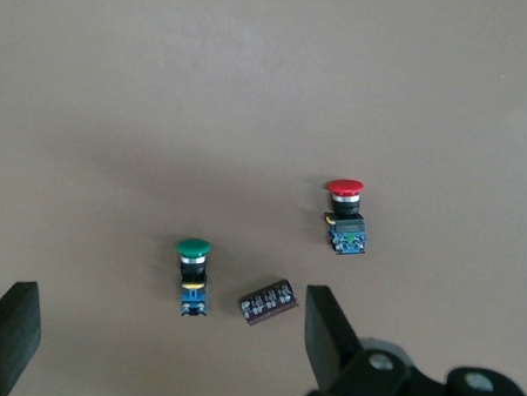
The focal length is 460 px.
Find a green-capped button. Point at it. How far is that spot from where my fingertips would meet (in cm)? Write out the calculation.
Where the fingertips would meet: pixel (177, 296), depth ~ 16.4 cm
Green-capped button: pixel (193, 247), depth ~ 50.9 cm
Forward = object depth - fingertip depth = 50.9 - 16.4 = 34.5 cm
Right of the fingertips ~ -0.5 cm
Down from the fingertips ~ 7.0 cm
Total distance = sqrt(forward**2 + right**2 + down**2) = sqrt(34.5**2 + (-0.5)**2 + 7.0**2) = 35.2 cm
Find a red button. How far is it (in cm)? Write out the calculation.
Position in the image: (338, 187)
Edge pixels: (326, 188), (363, 188)
Apparent span = 363 - 326 = 37 px
True span ~ 3.9 cm
Depth = focal length * true span / apparent span = 460 * 3.9 / 37 = 48.5 cm
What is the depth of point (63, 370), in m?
0.547
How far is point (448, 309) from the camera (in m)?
0.529
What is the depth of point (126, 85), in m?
0.522
